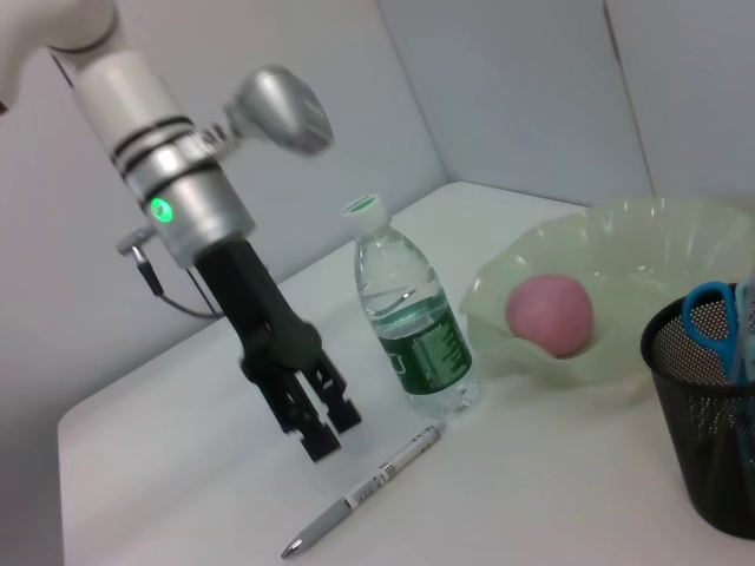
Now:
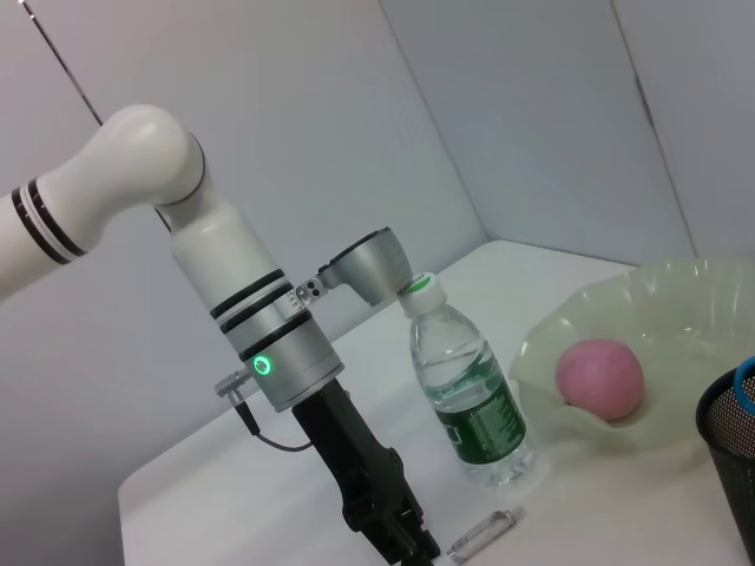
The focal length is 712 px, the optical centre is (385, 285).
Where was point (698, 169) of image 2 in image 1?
[663, 104]
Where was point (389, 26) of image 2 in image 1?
out of view
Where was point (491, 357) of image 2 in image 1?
[437, 285]
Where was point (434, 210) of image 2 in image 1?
[395, 147]
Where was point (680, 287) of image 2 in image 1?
[636, 225]
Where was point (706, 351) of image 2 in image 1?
[657, 290]
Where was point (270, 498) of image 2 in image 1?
[211, 428]
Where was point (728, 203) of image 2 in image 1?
[690, 140]
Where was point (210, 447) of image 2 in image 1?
[153, 378]
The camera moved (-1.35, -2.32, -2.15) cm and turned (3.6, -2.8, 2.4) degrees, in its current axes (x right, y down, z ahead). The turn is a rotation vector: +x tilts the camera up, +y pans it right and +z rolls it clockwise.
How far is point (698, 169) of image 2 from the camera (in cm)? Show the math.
Match in image 1: (663, 104)
Lens distortion: small
Without the rotation = (663, 104) rotated by (-3.6, 2.8, -2.4) degrees = (693, 136)
Parallax in y = 136 - 169 = -33 px
Pixels from centre = 136 - 285 = -149 px
Depth = (focal length * move down - pixels from centre * move ahead) / parallax = (712 * (-2.32) - (-149) * (-2.15)) / (-33) = (-1651.84 - 320.35) / (-33) = -1972.19 / (-33) = 59.8 cm
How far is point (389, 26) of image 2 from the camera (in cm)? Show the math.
Match in image 1: out of view, so can't triangulate
Depth: about 92.1 cm
